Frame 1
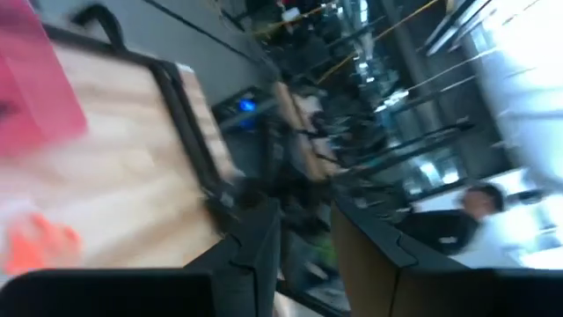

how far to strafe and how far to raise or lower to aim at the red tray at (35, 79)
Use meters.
left: 0.333 m, up: 0.030 m
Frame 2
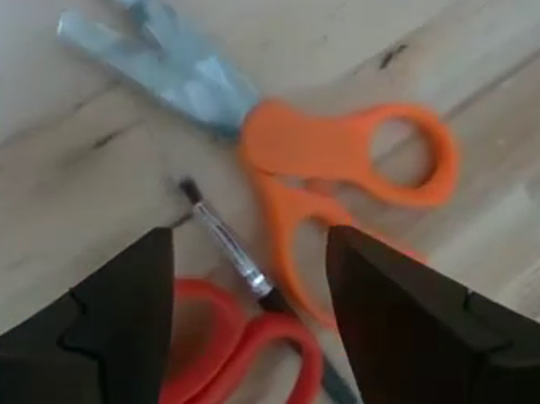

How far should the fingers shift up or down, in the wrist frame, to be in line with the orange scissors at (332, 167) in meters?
up: 0.008 m
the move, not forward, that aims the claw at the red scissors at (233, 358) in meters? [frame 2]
left: 0.005 m, down: 0.031 m
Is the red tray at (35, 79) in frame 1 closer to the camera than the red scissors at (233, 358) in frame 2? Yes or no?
no
